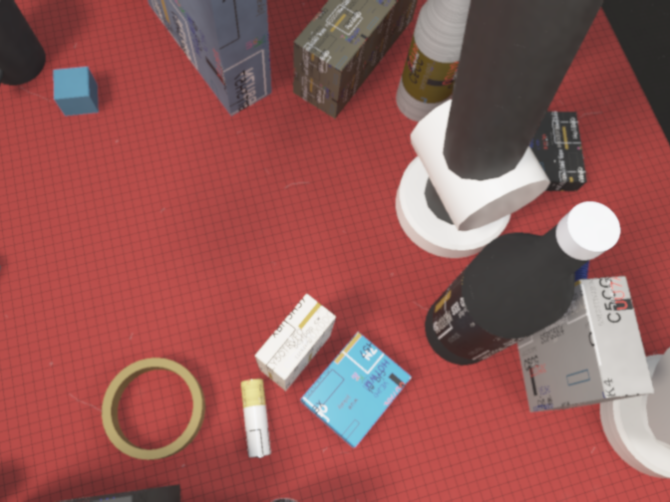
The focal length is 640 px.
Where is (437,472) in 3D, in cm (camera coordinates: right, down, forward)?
(9.7, 21.2, 60.9)

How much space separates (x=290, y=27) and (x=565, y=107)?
336 millimetres

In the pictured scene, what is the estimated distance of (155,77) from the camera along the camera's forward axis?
0.72 m

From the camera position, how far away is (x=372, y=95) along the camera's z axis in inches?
28.87

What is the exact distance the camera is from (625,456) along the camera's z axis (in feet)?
2.00

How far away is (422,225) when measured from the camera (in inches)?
25.56

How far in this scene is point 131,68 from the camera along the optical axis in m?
0.72

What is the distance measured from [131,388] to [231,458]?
119mm

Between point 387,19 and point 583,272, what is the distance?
33.4 cm

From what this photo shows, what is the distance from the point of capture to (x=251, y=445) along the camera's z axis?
1.925 feet

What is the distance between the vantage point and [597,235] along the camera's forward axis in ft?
1.20

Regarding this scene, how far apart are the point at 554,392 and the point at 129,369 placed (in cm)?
39.2

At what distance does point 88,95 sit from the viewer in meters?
0.67

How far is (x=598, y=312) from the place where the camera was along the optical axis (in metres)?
0.50

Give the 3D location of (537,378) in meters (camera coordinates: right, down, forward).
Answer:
(0.192, 0.121, 0.606)

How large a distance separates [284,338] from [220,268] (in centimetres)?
14.6

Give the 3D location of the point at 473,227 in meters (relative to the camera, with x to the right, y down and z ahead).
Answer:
(0.130, -0.022, 0.603)

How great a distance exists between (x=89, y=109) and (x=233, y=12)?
230 mm
